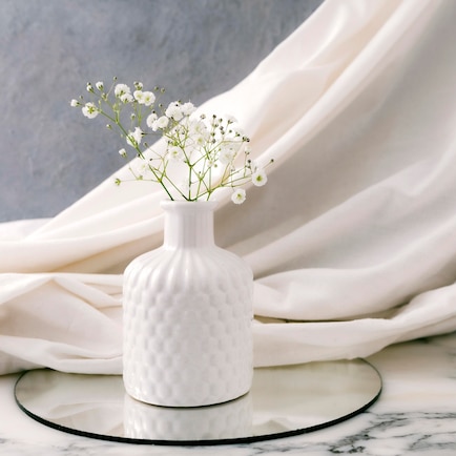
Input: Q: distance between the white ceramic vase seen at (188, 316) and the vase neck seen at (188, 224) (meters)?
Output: 0.063 m
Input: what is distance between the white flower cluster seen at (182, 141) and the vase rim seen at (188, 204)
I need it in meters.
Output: 0.044 m
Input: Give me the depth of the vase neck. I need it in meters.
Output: 0.786 m
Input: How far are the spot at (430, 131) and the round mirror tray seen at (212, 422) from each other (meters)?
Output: 0.348 m
